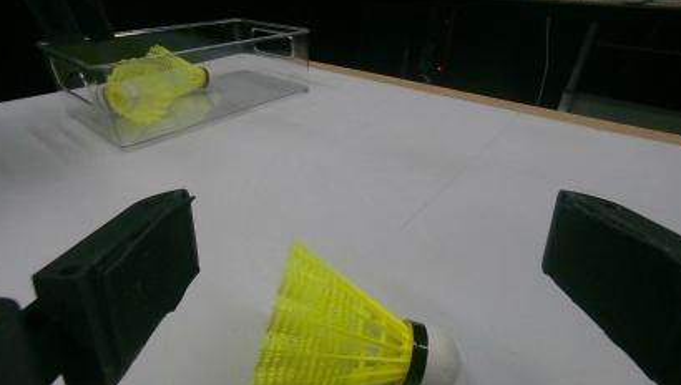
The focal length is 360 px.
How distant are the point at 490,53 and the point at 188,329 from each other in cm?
186.1

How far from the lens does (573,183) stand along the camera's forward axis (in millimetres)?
297

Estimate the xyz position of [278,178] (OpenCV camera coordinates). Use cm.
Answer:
(-5.1, -1.2, 29.5)

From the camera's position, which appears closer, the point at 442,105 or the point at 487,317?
the point at 487,317

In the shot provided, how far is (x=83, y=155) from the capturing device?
0.322 m

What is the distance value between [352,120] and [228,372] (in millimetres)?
299

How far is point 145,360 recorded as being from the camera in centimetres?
16.0

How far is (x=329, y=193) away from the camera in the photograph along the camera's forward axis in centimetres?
27.7

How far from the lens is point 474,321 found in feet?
0.598

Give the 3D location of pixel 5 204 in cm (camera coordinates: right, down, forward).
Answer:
(-24.5, 0.9, 25.7)

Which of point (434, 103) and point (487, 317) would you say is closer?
point (487, 317)

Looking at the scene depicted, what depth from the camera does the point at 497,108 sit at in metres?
0.443

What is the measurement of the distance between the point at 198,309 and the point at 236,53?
286 millimetres

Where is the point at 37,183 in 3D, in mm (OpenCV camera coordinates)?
(-243, -7, 282)

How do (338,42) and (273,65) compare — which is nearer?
(273,65)

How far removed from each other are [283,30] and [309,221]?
325 millimetres

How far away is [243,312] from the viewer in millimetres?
183

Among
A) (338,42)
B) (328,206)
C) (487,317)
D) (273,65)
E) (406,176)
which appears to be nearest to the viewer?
(487,317)

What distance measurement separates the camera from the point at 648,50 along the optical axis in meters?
1.327

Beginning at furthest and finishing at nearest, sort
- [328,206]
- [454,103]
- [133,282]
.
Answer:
[454,103], [328,206], [133,282]

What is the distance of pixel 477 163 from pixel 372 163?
0.095m

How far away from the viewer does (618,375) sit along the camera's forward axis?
0.522 feet

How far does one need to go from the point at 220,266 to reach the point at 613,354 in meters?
0.206
